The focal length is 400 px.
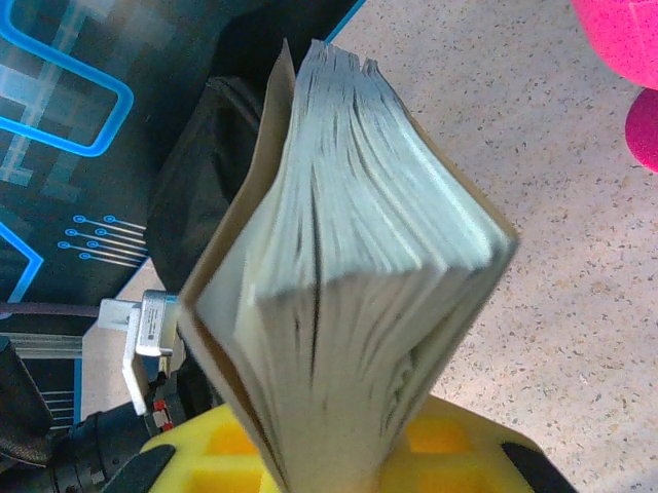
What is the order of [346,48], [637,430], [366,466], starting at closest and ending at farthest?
[366,466], [637,430], [346,48]

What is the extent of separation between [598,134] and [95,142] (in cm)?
57.1

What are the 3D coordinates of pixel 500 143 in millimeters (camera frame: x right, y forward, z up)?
(133, 314, 84)

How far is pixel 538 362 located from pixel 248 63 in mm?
467

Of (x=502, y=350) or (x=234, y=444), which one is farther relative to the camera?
(x=502, y=350)

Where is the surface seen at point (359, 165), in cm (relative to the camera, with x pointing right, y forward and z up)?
(0.5, 6.4, 1.4)

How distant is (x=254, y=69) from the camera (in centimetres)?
52.0

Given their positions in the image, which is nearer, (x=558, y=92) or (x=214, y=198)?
(x=558, y=92)

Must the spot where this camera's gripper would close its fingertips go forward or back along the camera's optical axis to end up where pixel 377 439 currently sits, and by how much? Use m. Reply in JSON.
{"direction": "back", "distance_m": 0.034}

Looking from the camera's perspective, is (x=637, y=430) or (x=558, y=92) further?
(x=558, y=92)

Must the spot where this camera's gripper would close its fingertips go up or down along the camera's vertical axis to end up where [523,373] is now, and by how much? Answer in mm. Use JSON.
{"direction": "down", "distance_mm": 48}

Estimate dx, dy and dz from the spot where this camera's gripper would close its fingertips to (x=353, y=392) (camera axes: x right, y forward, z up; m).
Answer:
(0.002, -0.037, 0.015)

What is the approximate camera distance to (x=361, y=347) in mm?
55

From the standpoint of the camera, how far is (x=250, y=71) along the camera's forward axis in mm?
522

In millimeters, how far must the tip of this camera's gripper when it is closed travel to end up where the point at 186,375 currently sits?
206

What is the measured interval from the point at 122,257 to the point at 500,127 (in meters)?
0.68

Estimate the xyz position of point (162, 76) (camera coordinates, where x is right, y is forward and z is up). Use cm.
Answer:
(-20.7, 49.4, 21.6)

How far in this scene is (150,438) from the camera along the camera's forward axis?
251mm

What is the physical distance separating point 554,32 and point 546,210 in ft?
0.46

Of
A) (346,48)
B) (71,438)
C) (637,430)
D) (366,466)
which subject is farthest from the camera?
(346,48)

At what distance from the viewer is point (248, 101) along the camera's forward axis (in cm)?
41.3

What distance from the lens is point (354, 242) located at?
0.182 feet

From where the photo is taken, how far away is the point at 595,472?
233 mm

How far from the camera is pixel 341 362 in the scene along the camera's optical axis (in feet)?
0.18

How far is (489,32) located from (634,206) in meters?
0.19

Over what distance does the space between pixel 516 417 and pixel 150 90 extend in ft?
1.73

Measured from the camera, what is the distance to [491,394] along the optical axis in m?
0.28
